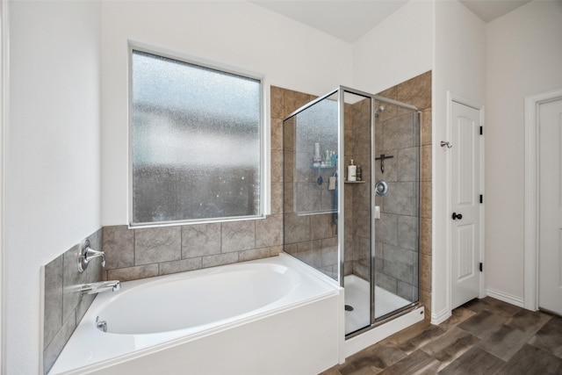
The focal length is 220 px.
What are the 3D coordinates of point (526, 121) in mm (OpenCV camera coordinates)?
(2386, -640, 2176)

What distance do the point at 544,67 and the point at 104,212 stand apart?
4.00 m

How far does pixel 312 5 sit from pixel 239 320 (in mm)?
2747

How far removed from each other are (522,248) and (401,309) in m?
1.45

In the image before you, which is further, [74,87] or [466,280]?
[466,280]

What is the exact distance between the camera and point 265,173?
2221 mm

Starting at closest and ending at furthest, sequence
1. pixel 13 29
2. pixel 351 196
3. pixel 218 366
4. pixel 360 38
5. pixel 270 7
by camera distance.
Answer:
pixel 13 29 → pixel 218 366 → pixel 351 196 → pixel 270 7 → pixel 360 38

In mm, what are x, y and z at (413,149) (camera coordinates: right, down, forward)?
(1227, -351, 2078)

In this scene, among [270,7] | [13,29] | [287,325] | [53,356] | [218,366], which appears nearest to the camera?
[13,29]

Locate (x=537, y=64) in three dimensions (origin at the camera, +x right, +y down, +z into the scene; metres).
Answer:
(2.45, -1.17, 2.13)

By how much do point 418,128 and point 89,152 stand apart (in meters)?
2.58

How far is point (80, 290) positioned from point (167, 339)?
59cm

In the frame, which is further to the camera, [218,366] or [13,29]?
[218,366]

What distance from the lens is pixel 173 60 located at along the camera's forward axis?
1.94 m

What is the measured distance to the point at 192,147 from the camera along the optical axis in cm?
196

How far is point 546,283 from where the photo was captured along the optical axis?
210 cm

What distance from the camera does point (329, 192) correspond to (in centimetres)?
179

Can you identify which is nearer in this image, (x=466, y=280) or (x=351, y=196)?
(x=351, y=196)

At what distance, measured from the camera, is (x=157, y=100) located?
6.13 feet

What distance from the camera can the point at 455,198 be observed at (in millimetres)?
2154

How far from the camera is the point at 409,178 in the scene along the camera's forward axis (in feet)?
6.79

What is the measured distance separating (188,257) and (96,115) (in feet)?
4.03

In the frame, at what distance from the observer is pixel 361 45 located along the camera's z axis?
266 centimetres
